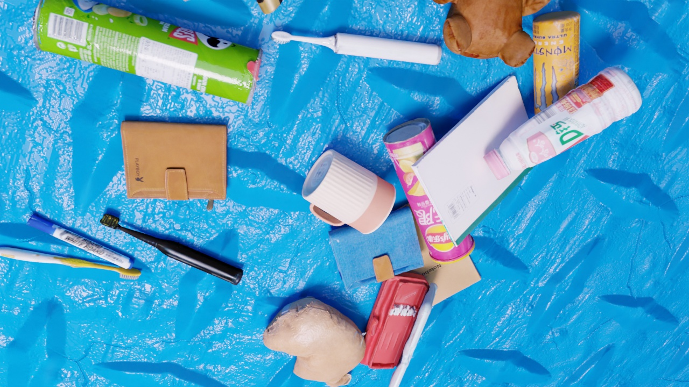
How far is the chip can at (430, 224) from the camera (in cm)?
71.4
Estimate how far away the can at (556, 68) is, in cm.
67.8
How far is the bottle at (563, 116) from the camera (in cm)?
65.2
